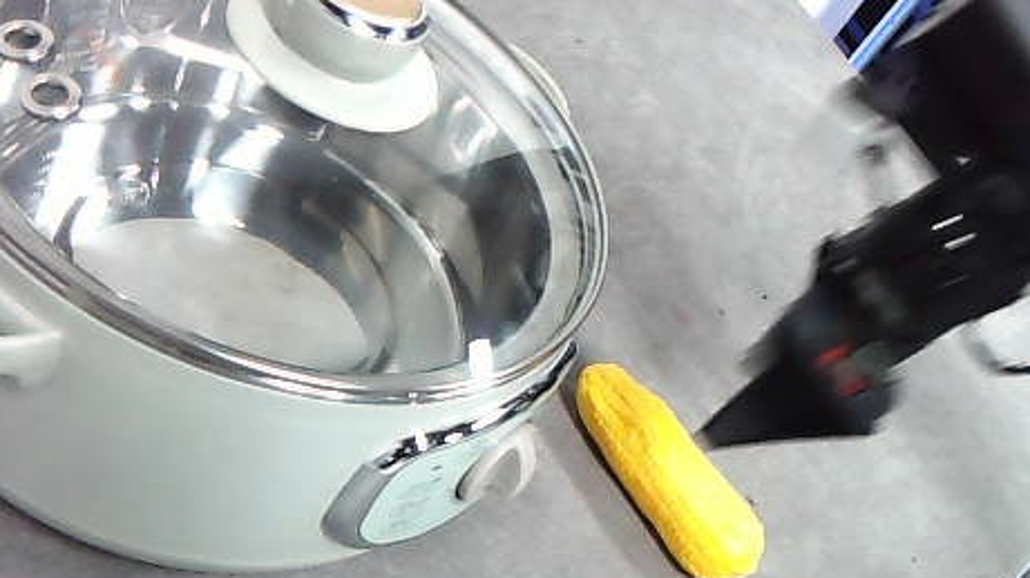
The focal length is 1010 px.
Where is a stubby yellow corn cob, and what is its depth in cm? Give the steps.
Position in the image: (707, 523)
Edge pixels: (595, 367), (744, 576)
Apparent span = sqrt((744 - 595)^2 + (576 - 367)^2) = 257 px
Physical span: about 13.3 cm
Depth = focal length * physical span / apparent span = 1010 * 13.3 / 257 = 52.3 cm
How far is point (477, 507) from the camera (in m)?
0.476
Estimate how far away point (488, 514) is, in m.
0.477
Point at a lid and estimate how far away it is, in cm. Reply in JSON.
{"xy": [220, 117], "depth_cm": 42.5}
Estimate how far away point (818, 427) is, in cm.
49.5
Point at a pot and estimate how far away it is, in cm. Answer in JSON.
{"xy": [251, 251], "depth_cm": 46.5}
